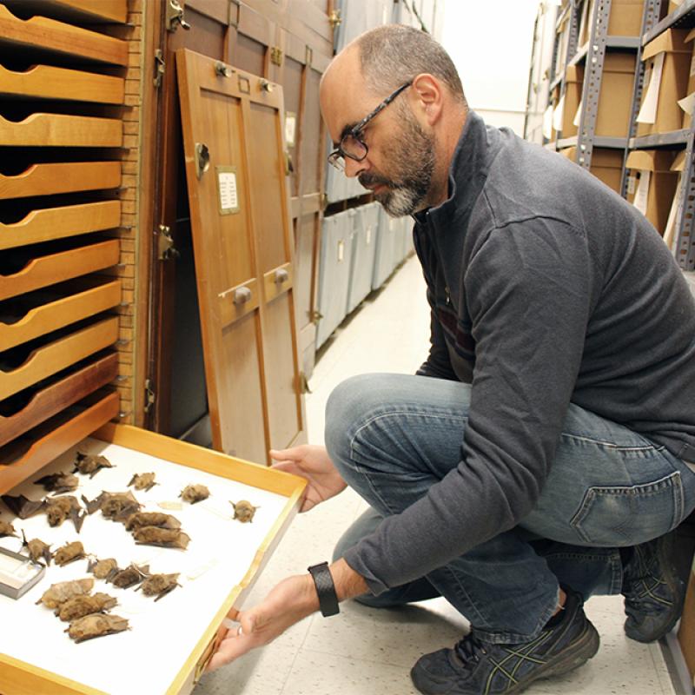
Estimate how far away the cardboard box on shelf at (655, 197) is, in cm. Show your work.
Edge pixels: (658, 149), (661, 234)
Physical size ≈ 30.2 cm
Apparent size = √((661 - 658)² + (234 - 149)²) = 85 px
Focal length ≈ 690 px
Distance from the camera = focal length × physical size / apparent size = 690 × 30.2 / 85 = 245.2 cm
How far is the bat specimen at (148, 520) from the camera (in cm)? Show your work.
Edge pixels: (123, 522), (178, 520)
Physical size ≈ 9.8 cm
Apparent size = √((178 - 123)² + (522 - 520)²) = 55 px
Distance from the camera = focal length × physical size / apparent size = 690 × 9.8 / 55 = 122.9 cm
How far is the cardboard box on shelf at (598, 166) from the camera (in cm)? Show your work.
Edge pixels: (558, 150), (620, 192)
Physical size ≈ 37.7 cm
Apparent size = √((620 - 558)² + (192 - 150)²) = 75 px
Distance from the camera = focal length × physical size / apparent size = 690 × 37.7 / 75 = 346.8 cm
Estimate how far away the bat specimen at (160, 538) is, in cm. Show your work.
Edge pixels: (132, 533), (189, 540)
Physical size ≈ 10.1 cm
Apparent size = √((189 - 132)² + (540 - 533)²) = 57 px
Distance from the camera = focal length × physical size / apparent size = 690 × 10.1 / 57 = 122.3 cm
